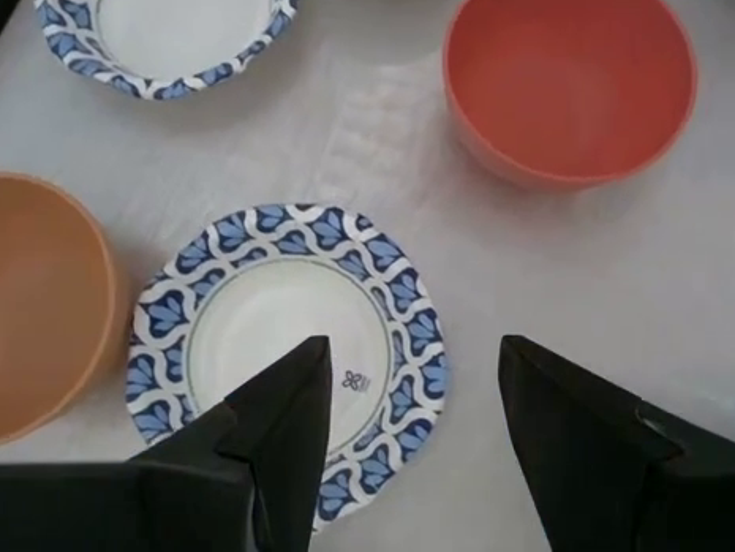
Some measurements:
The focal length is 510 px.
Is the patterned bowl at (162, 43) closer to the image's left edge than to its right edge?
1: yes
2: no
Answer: 1
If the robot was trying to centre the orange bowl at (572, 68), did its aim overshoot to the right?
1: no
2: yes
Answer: 1
